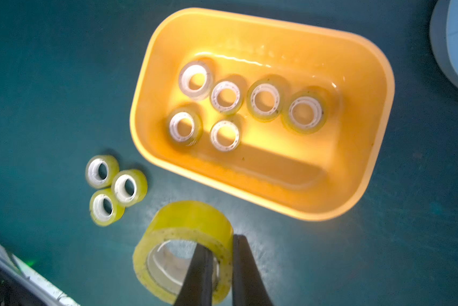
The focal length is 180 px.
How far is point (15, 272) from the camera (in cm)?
31.6
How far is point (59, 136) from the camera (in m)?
0.309
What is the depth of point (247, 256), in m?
0.077
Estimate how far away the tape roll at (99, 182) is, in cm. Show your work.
Physical size ≈ 4.8 cm
Edges: (85, 171), (118, 171)
Size in pixels = 118 − 85 = 33 px
Depth = focal length × physical size ÷ size in pixels = 180 × 4.8 ÷ 33 = 26.2 cm
